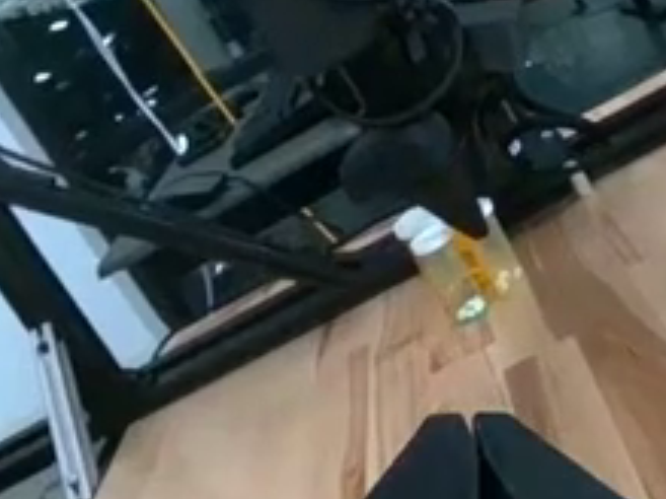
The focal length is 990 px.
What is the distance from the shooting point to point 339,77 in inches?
22.26

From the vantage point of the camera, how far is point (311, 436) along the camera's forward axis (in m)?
0.607

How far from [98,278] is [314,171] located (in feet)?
1.163

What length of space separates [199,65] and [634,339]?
3580mm

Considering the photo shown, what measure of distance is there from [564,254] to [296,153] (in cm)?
56.9

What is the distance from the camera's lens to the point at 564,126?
0.775 metres

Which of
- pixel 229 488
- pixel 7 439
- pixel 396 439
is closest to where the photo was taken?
pixel 396 439

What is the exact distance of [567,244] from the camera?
0.657 meters

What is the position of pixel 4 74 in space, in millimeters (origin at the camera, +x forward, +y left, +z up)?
(3903, 1260, 670)

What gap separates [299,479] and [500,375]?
0.425 feet

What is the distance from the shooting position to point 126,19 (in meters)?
3.874

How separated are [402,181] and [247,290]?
41.1 centimetres

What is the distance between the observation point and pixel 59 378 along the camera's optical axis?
0.781m

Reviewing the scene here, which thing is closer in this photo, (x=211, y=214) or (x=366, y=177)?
(x=366, y=177)

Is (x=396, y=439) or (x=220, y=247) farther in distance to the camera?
(x=220, y=247)

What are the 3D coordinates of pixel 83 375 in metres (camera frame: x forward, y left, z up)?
(0.811, 0.201, -0.103)

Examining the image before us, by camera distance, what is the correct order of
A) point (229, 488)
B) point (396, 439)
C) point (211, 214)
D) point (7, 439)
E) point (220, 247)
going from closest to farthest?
point (396, 439) → point (229, 488) → point (220, 247) → point (7, 439) → point (211, 214)

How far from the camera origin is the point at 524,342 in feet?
1.849

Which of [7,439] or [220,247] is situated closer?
[220,247]

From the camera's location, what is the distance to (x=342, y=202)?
3.788 ft

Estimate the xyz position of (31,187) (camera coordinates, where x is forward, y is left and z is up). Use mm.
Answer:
(767, 228, 47)

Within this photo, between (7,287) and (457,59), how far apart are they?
420 millimetres

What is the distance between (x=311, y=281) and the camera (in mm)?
791
